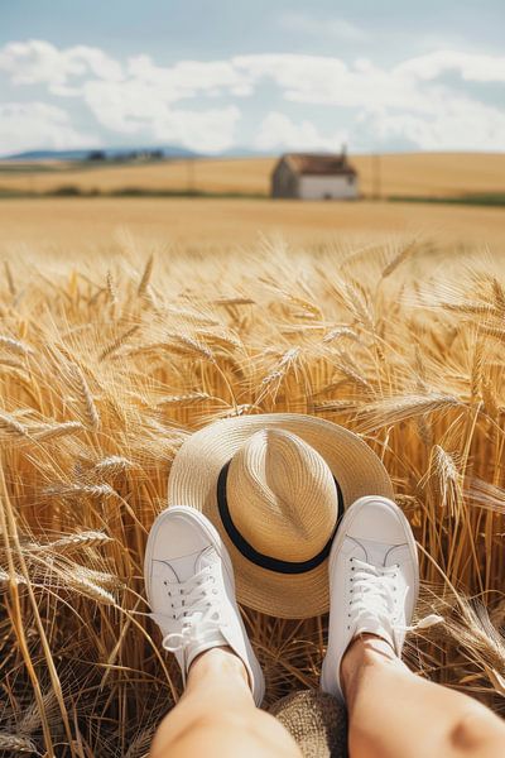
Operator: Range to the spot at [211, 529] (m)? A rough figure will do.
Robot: 1.6 meters
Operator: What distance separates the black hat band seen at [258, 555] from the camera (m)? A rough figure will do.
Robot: 1.6 meters
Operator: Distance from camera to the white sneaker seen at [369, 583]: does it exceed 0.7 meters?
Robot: yep
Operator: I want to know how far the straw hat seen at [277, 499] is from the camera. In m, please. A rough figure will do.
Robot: 1.5 meters
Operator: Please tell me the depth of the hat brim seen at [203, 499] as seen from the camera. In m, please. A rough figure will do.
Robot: 1.6 meters
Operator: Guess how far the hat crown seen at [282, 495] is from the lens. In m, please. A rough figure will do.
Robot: 1.5 meters
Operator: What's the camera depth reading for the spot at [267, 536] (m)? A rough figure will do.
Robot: 1.5 meters
